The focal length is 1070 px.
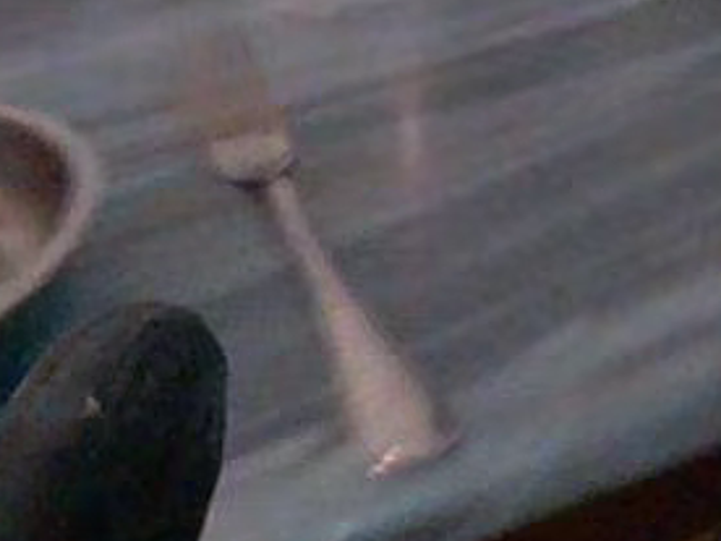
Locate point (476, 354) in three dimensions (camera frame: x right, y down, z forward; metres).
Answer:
(0.026, 0.019, 0.232)

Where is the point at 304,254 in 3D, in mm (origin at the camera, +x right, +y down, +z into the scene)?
(-13, -4, 273)

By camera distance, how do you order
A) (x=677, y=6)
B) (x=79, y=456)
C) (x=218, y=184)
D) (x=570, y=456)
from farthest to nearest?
(x=677, y=6) > (x=218, y=184) > (x=570, y=456) > (x=79, y=456)

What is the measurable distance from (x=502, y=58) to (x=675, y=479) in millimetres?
199

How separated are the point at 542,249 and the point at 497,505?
0.08m

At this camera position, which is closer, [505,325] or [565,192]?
[505,325]

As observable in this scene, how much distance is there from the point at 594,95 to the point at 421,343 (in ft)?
0.47

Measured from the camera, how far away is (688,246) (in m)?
0.26

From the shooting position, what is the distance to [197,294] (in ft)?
0.85

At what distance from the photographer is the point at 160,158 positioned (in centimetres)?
32.7

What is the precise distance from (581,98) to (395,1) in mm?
127

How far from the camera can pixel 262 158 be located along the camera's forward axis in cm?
32.1

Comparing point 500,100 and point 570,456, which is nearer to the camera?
point 570,456

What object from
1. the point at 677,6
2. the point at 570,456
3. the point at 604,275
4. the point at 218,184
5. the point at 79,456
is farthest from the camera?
the point at 677,6

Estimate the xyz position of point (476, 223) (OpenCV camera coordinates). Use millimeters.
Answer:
(32, -12, 281)

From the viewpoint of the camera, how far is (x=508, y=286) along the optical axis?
0.25 metres

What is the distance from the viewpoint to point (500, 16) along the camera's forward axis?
41.5cm

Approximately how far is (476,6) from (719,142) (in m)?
0.15

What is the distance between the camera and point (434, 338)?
0.24 meters

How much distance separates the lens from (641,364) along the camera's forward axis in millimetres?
224

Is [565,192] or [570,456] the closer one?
[570,456]

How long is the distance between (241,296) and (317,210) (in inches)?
1.78

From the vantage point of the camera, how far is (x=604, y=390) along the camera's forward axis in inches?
8.59
